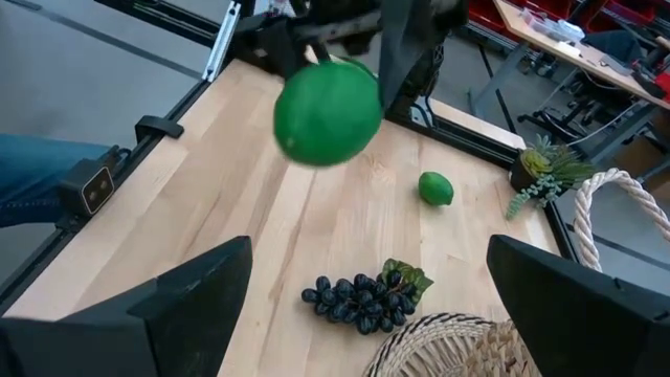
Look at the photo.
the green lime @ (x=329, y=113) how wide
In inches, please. 2.7
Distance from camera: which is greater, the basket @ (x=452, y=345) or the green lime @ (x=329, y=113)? basket
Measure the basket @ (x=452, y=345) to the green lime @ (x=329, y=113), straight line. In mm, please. 362
